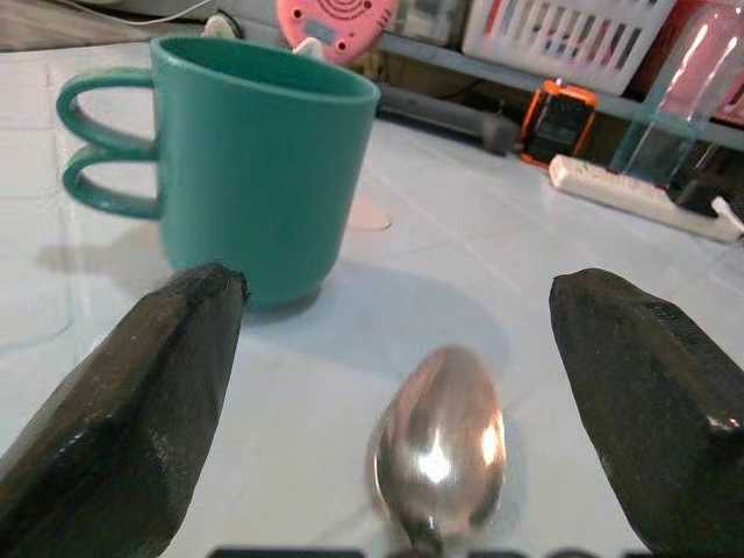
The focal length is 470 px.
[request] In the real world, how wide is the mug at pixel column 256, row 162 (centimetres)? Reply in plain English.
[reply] Something like 10.2 centimetres.
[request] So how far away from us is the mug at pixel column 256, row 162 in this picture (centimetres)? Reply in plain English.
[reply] About 15.2 centimetres from the camera.
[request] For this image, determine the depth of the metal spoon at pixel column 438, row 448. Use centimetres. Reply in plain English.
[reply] Close to 14.2 centimetres.
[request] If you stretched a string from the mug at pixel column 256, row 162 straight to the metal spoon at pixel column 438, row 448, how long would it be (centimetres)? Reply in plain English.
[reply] Just about 10.6 centimetres.
